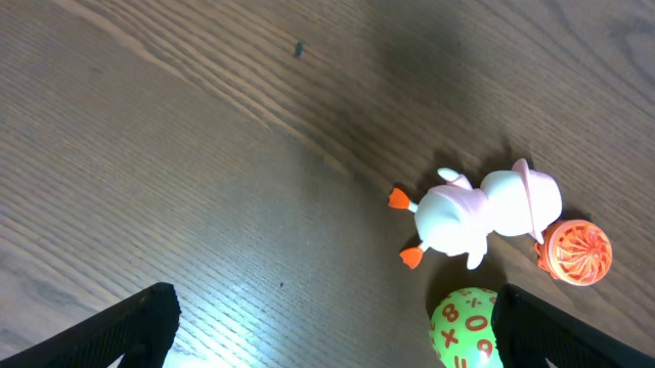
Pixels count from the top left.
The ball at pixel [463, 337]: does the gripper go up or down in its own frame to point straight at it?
Down.
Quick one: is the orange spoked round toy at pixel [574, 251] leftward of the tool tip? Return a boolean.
False
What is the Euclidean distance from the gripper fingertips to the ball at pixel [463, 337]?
About 16.5 cm.
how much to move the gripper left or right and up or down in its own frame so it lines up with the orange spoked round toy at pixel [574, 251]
19.4 cm to the right, then 9.0 cm down.
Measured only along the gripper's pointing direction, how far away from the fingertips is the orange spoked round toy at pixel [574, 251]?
About 14.0 cm.
